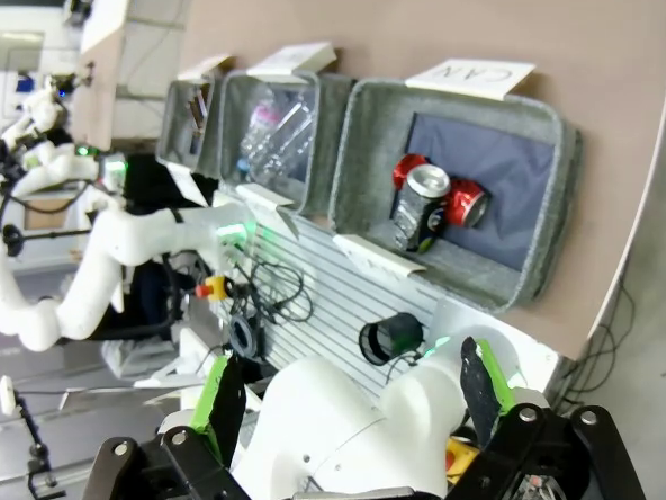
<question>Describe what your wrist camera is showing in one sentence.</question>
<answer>Three grey fabric bins holding sorted items, including drink cans and clear plastic bottles, sit on a brown table, with white robot arms and cables beside them.</answer>
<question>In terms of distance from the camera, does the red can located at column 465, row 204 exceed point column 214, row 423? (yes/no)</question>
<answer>yes</answer>
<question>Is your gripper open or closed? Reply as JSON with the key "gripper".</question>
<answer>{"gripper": "open"}</answer>
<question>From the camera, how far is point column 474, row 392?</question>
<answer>5.1 inches</answer>
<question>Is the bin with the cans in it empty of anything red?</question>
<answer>No, there is red among the cans in that bin.</answer>
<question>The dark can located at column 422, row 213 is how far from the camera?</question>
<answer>19.1 inches</answer>
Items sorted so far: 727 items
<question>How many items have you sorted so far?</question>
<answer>727 items</answer>
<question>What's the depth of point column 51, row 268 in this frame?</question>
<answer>183.4 inches</answer>
